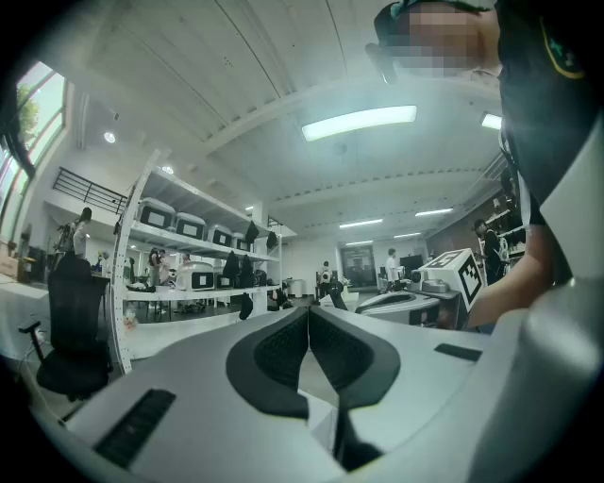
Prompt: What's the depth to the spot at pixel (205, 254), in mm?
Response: Depth: 1529 mm.

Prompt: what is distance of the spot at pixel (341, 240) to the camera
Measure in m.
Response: Approximately 5.563 m.

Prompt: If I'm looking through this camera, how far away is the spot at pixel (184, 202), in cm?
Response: Roughly 111.5 cm from the viewpoint.

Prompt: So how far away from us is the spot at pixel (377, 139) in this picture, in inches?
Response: Depth: 64.0 in.

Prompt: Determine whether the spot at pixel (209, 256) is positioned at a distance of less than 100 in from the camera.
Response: Yes.

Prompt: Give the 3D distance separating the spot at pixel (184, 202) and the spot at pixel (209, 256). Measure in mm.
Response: About 761 mm apart.

